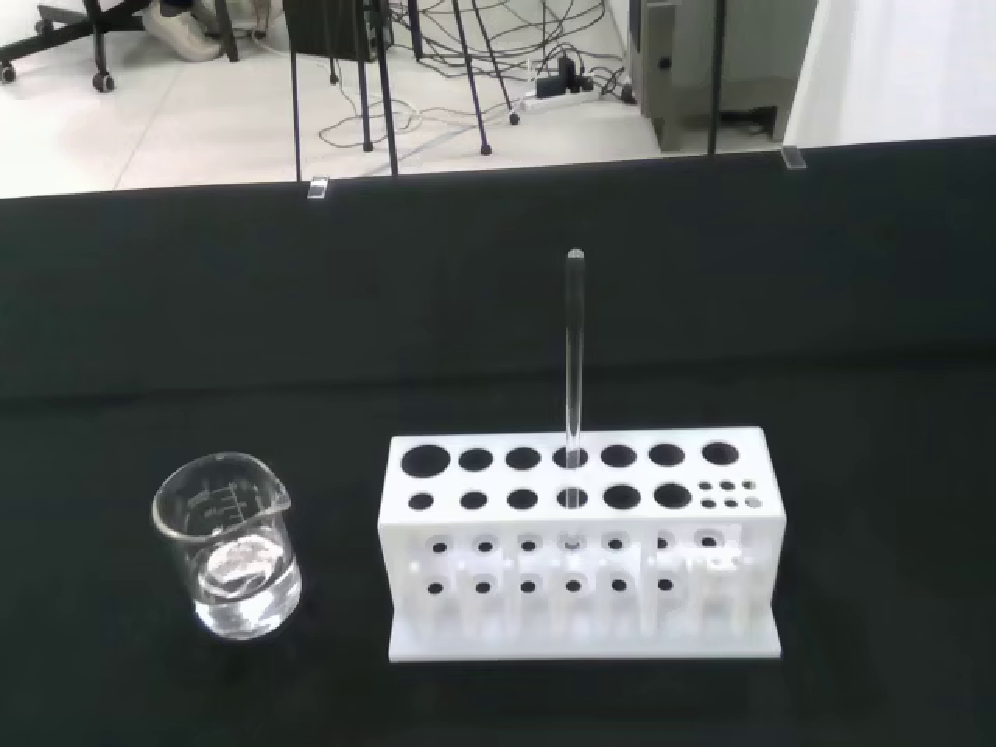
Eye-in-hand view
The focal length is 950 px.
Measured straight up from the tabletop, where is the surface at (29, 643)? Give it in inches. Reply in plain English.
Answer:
It's 0 inches up.
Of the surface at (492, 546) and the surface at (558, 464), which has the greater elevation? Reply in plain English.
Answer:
The surface at (558, 464) is higher.
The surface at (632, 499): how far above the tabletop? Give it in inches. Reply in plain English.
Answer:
It's 3 inches up.
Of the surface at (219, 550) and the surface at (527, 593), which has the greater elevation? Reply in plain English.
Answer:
It's the surface at (219, 550).
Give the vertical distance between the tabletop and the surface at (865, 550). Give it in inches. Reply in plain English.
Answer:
It's 0 inches up.
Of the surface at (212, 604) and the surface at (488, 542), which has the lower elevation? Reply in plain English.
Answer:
The surface at (212, 604) is lower.
